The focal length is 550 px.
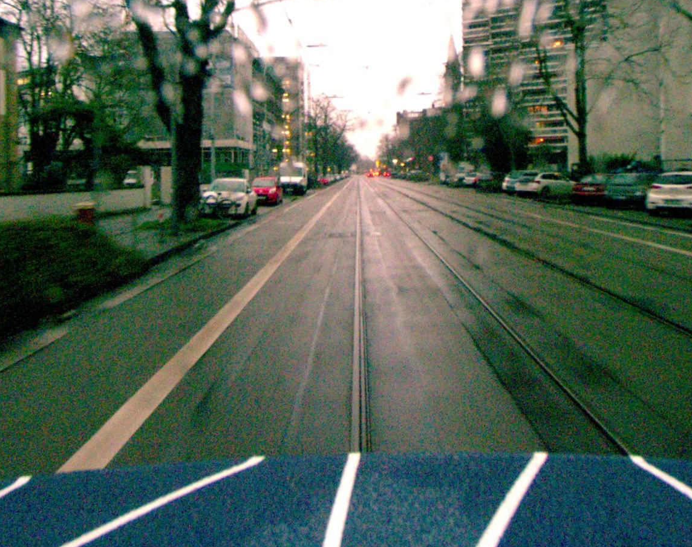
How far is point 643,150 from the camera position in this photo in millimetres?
43369

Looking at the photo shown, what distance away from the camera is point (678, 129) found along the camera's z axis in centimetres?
3596

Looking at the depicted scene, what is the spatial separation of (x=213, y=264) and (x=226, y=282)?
2092mm

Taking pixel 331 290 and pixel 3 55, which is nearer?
pixel 331 290

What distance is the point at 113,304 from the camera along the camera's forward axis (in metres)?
8.09

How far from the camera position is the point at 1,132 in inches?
890

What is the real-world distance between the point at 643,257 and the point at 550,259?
6.16 ft

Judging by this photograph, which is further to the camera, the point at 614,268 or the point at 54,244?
the point at 614,268

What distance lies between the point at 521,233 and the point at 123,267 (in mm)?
9691

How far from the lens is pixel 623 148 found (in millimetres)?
43996

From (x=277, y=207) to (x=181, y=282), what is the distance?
1814cm

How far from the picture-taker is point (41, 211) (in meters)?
15.4

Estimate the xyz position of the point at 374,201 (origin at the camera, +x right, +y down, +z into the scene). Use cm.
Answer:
(151, -373, 2795)

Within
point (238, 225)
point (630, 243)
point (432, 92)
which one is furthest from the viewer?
point (432, 92)

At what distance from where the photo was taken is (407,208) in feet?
78.3

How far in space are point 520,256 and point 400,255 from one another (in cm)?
229

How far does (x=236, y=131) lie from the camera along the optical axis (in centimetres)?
7132

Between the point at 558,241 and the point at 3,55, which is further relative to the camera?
the point at 3,55

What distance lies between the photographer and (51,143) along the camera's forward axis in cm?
2834

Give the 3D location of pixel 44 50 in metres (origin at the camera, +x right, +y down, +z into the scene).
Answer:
(-21.02, -15.50, 36.70)

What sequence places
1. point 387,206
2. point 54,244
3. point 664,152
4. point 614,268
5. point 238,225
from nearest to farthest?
point 54,244
point 614,268
point 238,225
point 387,206
point 664,152

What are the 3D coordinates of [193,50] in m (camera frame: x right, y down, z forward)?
(-4.17, -6.10, 14.35)

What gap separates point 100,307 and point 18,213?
8386 mm
